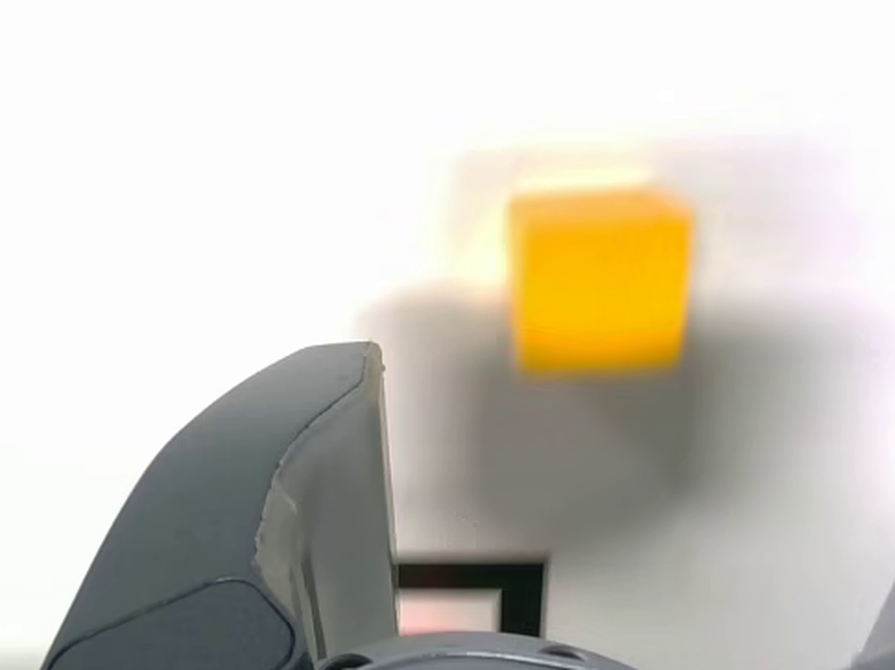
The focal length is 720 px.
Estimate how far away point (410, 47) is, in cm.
19.3
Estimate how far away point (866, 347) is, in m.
0.218
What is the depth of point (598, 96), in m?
0.194
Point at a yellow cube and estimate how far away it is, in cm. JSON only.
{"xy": [596, 257], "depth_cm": 16.9}
